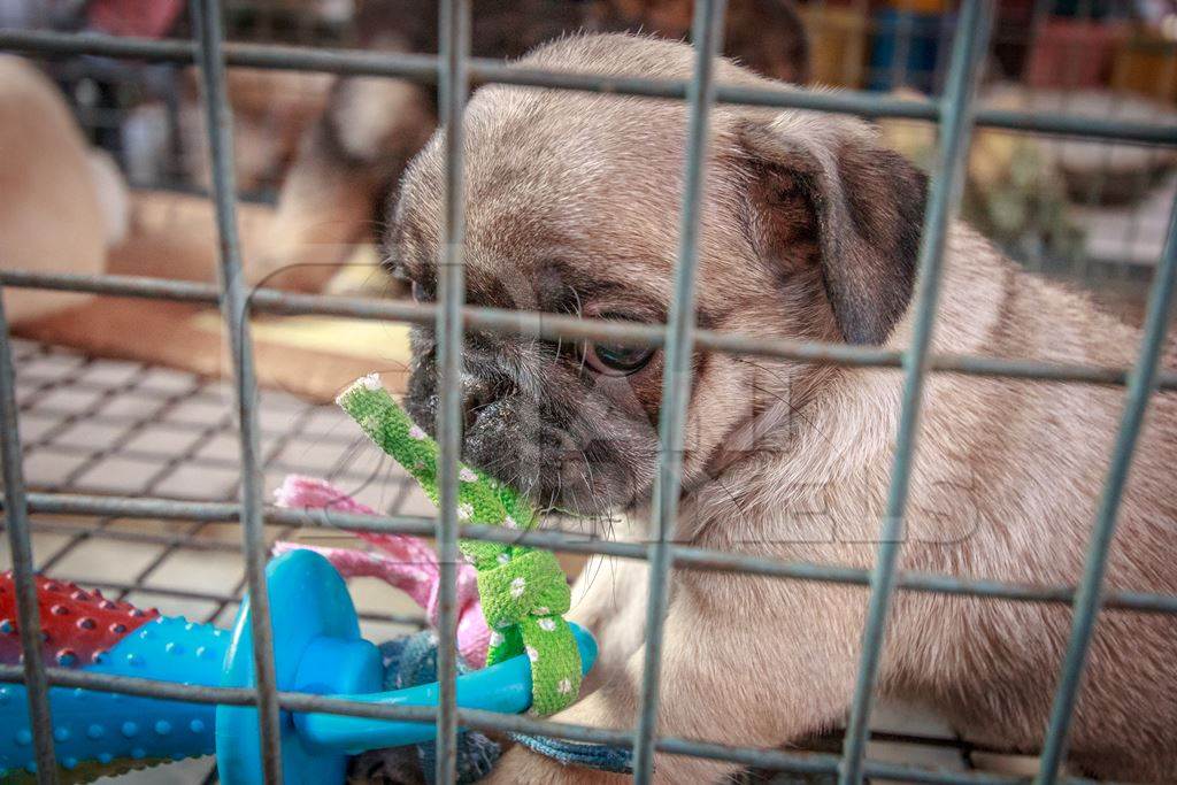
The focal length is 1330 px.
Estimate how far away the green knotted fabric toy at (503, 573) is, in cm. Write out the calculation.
Opposite edges: (375, 374), (566, 709)
Real size ≈ 11.8 cm
Size in the image = sqrt((566 - 375)^2 + (709 - 374)^2) = 386 px
Depth = focal length * real size / size in the image = 1330 * 11.8 / 386 = 40.7 cm
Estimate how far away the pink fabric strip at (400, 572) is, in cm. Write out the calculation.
Opposite edges: (274, 503), (489, 629)
Real size ≈ 9.2 cm
Size in the image = sqrt((489 - 274)^2 + (629 - 503)^2) = 249 px
Depth = focal length * real size / size in the image = 1330 * 9.2 / 249 = 49.1 cm
